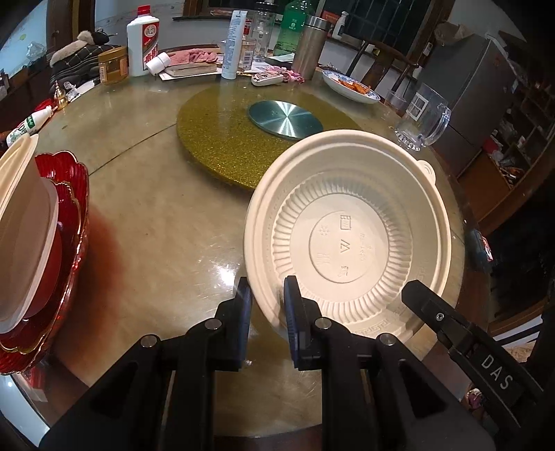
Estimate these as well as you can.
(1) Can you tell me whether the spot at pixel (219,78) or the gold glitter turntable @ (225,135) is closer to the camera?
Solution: the gold glitter turntable @ (225,135)
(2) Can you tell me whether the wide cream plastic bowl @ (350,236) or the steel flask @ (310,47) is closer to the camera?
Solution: the wide cream plastic bowl
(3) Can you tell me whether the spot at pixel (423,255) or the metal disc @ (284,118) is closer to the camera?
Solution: the spot at pixel (423,255)
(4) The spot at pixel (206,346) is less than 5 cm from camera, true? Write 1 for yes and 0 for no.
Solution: 0
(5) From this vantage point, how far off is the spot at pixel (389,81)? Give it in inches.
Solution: 41.3 in
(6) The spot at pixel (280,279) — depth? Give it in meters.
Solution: 0.137 m
